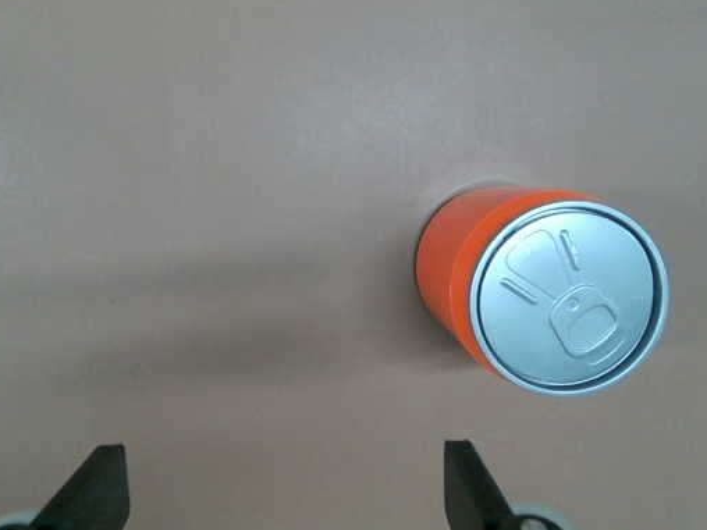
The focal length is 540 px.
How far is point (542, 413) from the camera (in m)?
0.67
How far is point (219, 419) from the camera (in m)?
0.67
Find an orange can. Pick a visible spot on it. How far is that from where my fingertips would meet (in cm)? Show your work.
Where the fingertips would meet: pixel (286, 450), depth ≈ 16.4 cm
Orange can: pixel (546, 280), depth ≈ 43.5 cm
Forward = object depth − fingertip depth = 43.5 − 16.4 = 27.1 cm
Right of the fingertips ≈ 19.2 cm
Down from the fingertips ≈ -3.8 cm
Distance = √(forward² + right² + down²) = √(27.1² + 19.2² + (-3.8)²) = 33.4 cm
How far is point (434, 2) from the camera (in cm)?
59.4
